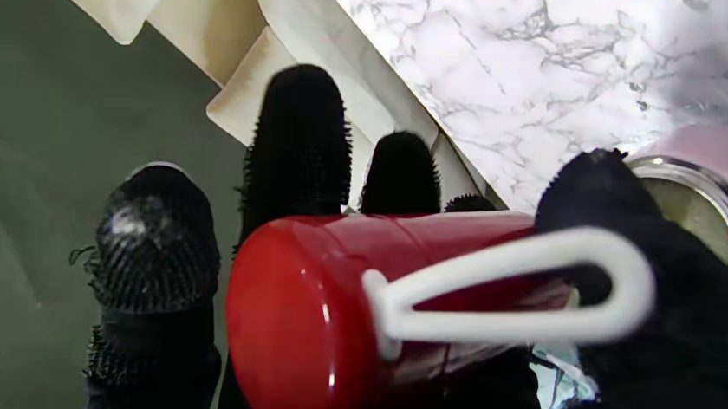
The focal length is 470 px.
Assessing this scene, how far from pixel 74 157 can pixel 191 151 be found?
13.7 centimetres

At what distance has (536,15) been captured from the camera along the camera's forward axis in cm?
37.6

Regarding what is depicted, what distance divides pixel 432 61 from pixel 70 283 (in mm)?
487

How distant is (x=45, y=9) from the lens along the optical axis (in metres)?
0.456

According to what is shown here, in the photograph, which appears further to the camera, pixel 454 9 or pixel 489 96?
pixel 489 96

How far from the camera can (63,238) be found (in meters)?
0.532

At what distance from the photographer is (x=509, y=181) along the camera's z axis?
715mm

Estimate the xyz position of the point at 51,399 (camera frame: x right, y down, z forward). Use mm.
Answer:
(-368, 229, 569)

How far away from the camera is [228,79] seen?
62.1cm

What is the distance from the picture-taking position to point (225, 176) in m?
0.663

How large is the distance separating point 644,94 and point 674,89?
2.7cm

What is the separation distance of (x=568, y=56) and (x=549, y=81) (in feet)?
0.147

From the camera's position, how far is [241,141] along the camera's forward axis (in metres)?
0.663

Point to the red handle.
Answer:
(347,318)

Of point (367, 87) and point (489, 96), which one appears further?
point (367, 87)

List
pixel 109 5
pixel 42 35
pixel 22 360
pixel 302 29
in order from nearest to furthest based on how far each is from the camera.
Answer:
1. pixel 42 35
2. pixel 109 5
3. pixel 22 360
4. pixel 302 29

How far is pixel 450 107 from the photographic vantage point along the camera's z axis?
607 mm

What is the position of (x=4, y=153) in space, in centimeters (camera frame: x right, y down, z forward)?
(-35.3, -5.0, 46.5)
